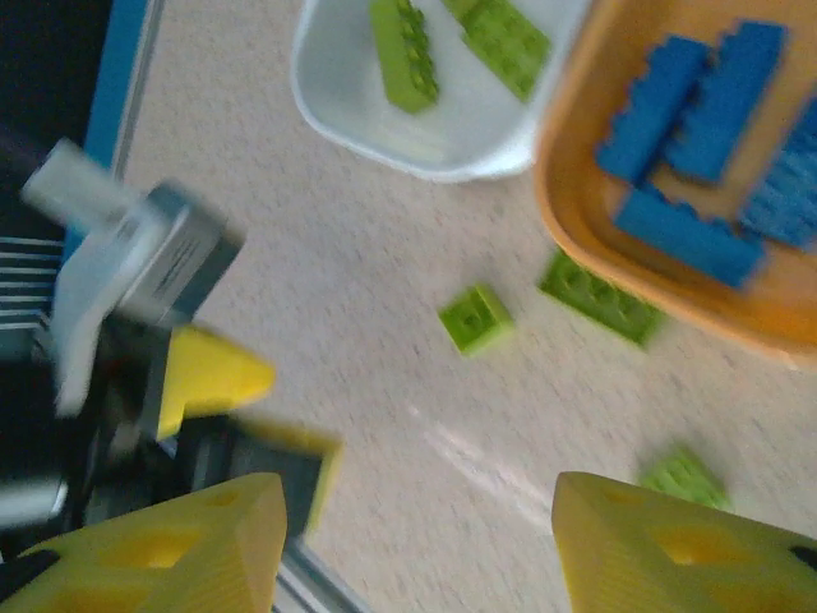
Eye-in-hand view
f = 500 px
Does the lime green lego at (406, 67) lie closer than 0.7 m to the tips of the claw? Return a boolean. true
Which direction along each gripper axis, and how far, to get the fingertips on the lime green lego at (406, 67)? 0.005 m left, 0.072 m up and 0.262 m forward
